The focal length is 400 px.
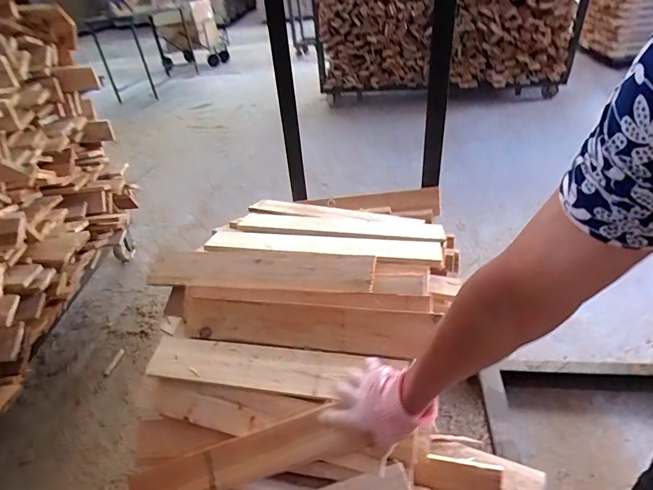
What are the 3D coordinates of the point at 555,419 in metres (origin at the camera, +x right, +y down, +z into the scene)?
(0.554, 0.422, 0.969)

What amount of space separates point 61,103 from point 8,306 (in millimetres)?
671

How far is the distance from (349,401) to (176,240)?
1.447m

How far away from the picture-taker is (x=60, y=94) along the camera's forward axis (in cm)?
120.1

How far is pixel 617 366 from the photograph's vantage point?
1009 mm

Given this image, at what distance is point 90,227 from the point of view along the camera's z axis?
125.5 cm

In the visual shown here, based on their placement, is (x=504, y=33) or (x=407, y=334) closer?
(x=407, y=334)

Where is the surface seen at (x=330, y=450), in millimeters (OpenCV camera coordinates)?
(7, 324, 631)

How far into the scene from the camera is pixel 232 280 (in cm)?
83.7

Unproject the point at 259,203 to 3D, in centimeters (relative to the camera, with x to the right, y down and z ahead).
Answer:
(-19.4, -12.1, 116.4)

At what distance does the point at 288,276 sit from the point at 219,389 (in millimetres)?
247

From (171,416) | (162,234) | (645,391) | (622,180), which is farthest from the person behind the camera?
(162,234)

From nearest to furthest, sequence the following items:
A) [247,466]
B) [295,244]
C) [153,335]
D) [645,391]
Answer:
1. [247,466]
2. [295,244]
3. [645,391]
4. [153,335]

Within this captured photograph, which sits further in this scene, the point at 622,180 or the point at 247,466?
the point at 247,466

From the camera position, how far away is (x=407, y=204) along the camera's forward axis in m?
1.099

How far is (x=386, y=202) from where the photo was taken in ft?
3.646

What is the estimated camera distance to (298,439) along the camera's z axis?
65.4 cm

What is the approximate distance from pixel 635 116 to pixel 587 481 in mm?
953

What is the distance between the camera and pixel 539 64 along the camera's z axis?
2.456 m

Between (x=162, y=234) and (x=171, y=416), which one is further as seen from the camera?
(x=162, y=234)

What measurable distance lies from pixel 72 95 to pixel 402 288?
3.793 ft

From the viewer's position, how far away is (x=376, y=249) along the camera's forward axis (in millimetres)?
852

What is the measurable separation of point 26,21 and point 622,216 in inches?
55.62
